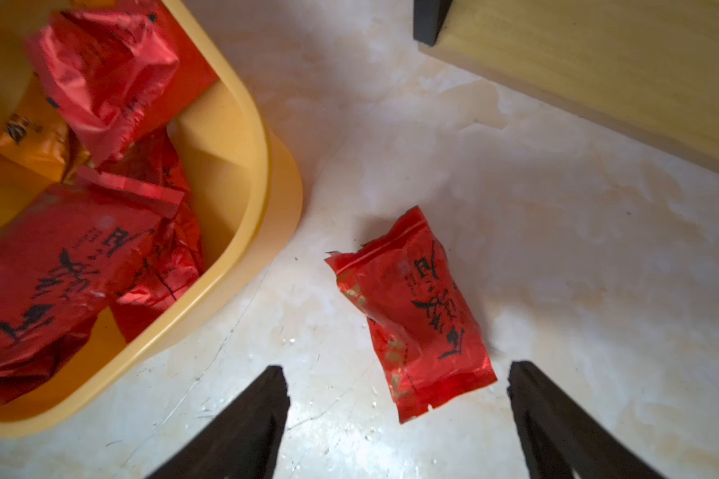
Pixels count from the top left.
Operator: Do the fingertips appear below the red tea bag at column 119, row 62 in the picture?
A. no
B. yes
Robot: B. yes
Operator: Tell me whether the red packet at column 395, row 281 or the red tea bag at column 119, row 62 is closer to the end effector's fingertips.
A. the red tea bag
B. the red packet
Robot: B. the red packet
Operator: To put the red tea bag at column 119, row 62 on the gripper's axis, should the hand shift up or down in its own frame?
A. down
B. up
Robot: B. up
